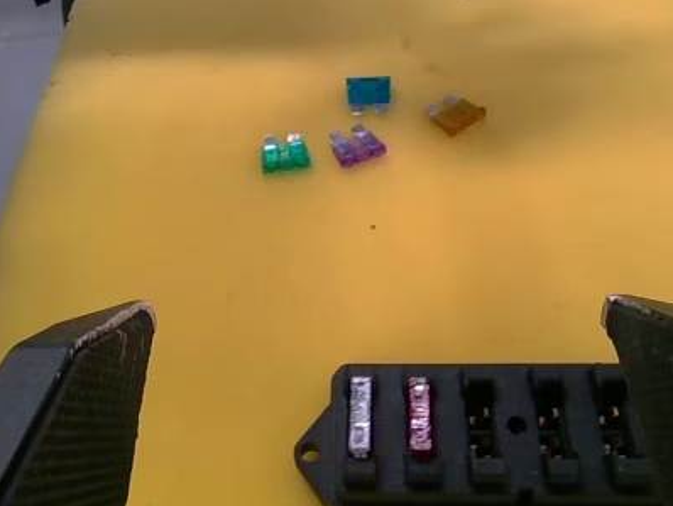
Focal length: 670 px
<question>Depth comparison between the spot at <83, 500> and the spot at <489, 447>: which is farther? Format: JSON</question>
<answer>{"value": "spot at <489, 447>"}</answer>
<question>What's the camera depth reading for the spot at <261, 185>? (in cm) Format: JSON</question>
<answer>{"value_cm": 27.5}</answer>
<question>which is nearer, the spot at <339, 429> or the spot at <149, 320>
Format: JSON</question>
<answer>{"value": "spot at <149, 320>"}</answer>
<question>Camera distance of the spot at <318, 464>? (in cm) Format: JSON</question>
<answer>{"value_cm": 19.2}</answer>
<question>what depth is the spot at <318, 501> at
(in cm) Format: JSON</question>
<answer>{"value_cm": 19.8}</answer>
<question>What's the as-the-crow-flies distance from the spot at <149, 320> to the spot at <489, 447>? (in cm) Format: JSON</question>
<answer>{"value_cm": 11.0}</answer>
